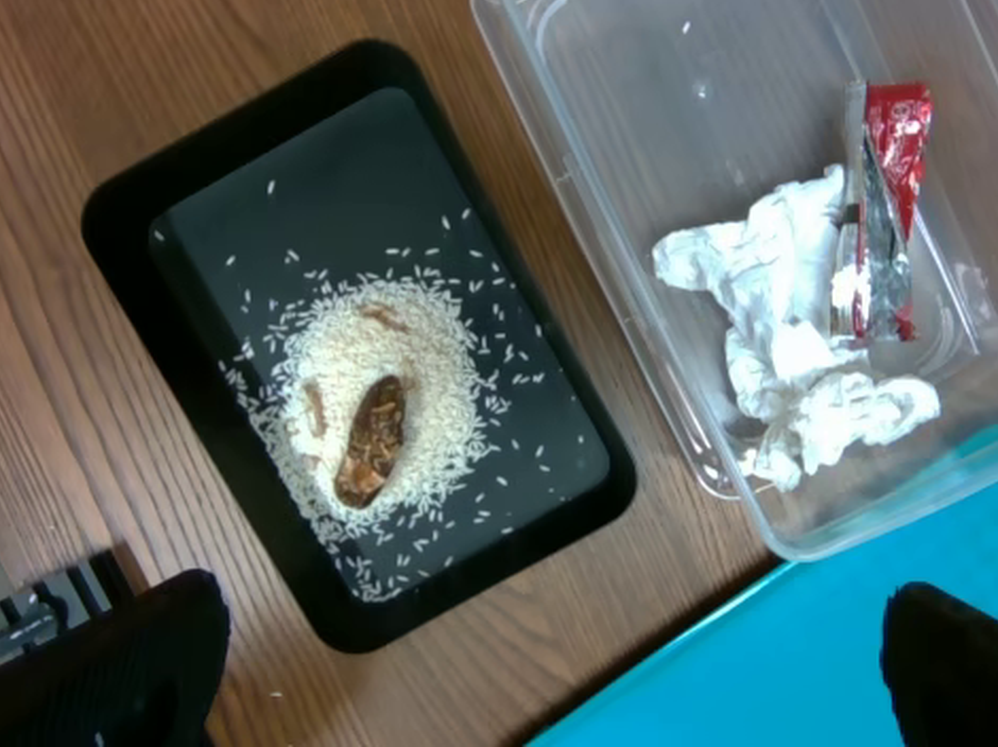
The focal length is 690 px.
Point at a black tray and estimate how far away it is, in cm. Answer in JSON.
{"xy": [340, 139], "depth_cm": 36.8}
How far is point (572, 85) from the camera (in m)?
0.373
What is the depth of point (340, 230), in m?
0.371
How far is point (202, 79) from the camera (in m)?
0.364
